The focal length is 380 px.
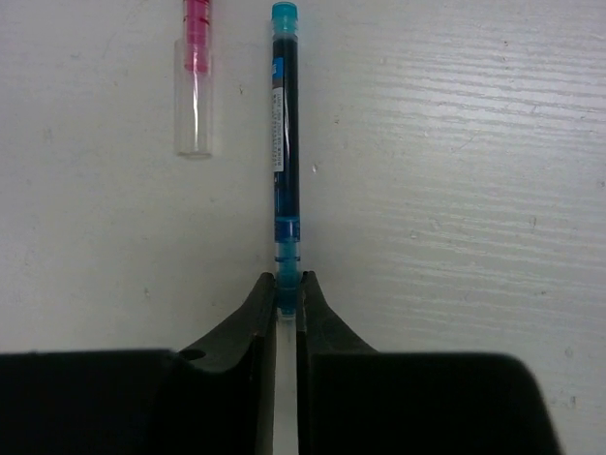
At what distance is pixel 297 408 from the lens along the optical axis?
0.051m

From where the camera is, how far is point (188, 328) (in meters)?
0.161

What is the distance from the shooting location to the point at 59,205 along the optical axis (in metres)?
0.166

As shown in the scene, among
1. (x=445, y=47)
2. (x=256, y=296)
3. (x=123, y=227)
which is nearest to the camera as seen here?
(x=256, y=296)

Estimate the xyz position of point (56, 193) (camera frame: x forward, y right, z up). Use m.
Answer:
(0.165, -0.107, 0.015)

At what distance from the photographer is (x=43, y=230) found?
0.168 meters

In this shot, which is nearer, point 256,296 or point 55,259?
point 256,296

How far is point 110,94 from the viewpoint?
6.16 inches

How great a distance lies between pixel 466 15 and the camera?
5.23 inches

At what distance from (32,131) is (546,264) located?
21.4 cm

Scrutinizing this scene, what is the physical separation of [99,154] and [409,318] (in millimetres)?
143

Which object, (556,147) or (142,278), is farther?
(142,278)

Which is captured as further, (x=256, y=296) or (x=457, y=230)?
(x=457, y=230)

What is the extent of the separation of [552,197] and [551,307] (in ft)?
0.132

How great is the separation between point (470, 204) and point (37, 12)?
19.0 centimetres

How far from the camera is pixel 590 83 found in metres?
0.129

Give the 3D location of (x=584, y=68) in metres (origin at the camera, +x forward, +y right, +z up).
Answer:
(0.129, 0.096, 0.054)

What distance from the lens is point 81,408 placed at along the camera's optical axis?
31mm

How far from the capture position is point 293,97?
5.43 inches

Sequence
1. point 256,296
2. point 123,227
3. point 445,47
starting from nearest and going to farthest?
point 256,296
point 445,47
point 123,227

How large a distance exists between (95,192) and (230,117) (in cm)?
6.7

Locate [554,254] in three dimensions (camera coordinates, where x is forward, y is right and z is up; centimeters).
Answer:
(13.6, 9.0, -1.0)

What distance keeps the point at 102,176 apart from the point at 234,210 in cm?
6.0
